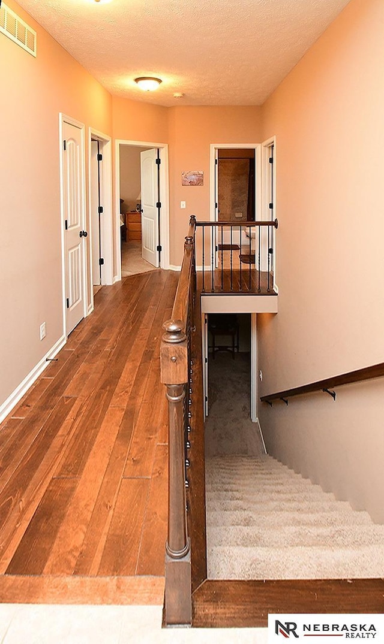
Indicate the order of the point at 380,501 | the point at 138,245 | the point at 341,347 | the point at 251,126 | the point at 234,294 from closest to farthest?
the point at 380,501, the point at 341,347, the point at 234,294, the point at 251,126, the point at 138,245

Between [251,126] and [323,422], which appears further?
[251,126]

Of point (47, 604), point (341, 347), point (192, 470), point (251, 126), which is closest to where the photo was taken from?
point (47, 604)

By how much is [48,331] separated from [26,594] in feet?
9.86

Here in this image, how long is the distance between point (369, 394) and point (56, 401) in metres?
2.16

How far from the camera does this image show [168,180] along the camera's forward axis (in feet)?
29.0

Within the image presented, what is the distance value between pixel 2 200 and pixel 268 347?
486 centimetres

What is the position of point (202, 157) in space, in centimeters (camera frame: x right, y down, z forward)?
(16, -258, 869)

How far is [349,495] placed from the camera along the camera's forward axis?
3967 mm

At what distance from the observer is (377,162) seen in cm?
341

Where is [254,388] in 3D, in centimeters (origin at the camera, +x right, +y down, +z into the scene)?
(102, 109, 908)

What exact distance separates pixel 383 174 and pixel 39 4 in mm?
2756

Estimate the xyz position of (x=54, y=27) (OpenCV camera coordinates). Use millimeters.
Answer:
(-1129, -2427, 4570)

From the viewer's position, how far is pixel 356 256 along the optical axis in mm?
3836

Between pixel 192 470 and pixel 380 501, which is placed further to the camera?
pixel 380 501

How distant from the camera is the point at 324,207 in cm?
469

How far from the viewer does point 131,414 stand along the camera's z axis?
3725 millimetres

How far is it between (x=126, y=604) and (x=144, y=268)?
7735 mm

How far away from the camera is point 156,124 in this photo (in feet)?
28.0

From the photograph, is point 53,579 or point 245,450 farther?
point 245,450

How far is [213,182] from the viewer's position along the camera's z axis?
8.79m

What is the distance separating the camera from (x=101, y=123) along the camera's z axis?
7125mm

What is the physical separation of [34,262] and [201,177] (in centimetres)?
488
